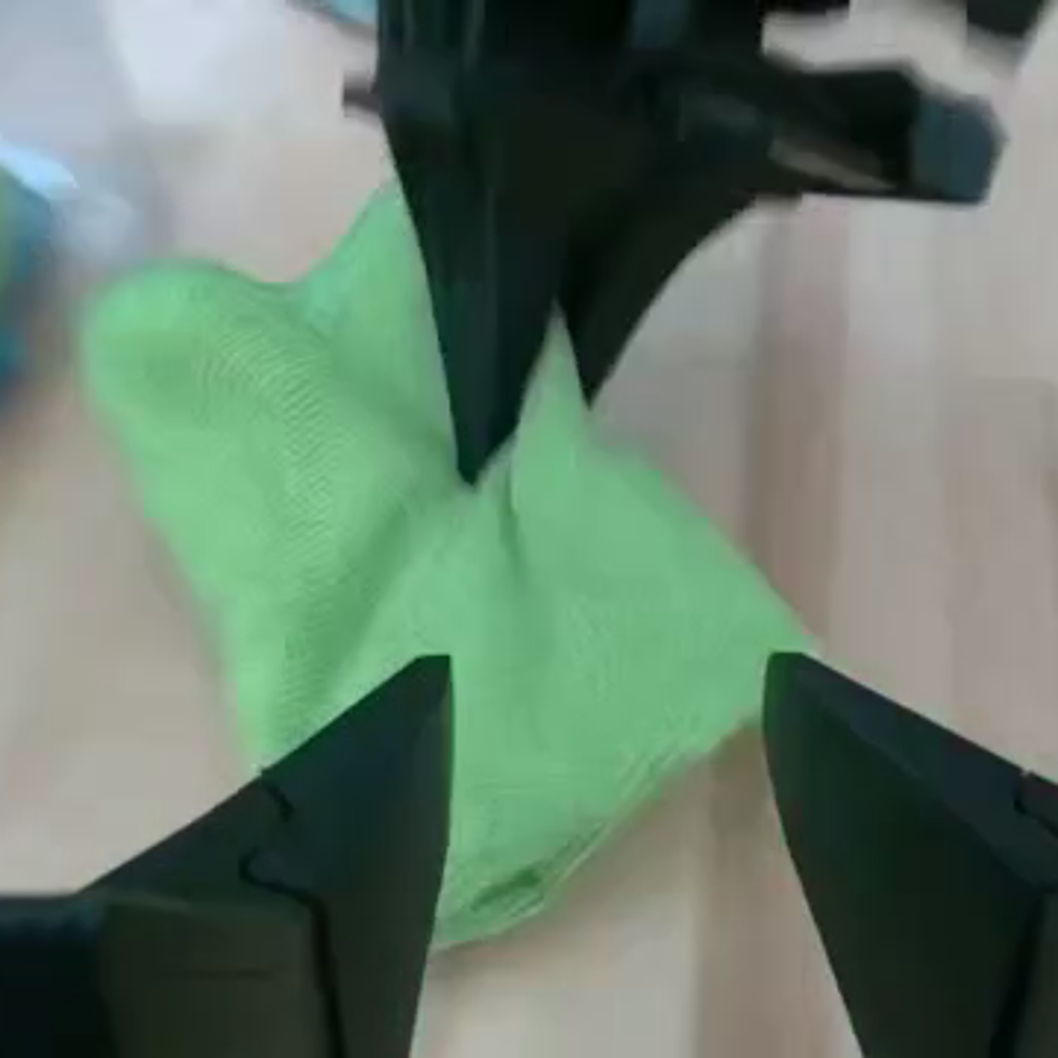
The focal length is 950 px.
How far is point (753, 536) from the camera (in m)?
0.22
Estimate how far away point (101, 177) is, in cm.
32.4
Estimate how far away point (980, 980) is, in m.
0.07
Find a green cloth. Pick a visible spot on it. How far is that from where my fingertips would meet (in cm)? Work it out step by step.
Where the fingertips would meet: at (615, 704), depth ≈ 11.0 cm
Green cloth: at (551, 574), depth ≈ 17.1 cm
Ahead = object depth − fingertip depth = 17.1 − 11.0 = 6.1 cm
Right of the fingertips ≈ -0.6 cm
Down from the fingertips ≈ -1.3 cm
Straight-line distance = √(ahead² + right² + down²) = √(6.1² + (-0.6)² + (-1.3)²) = 6.3 cm
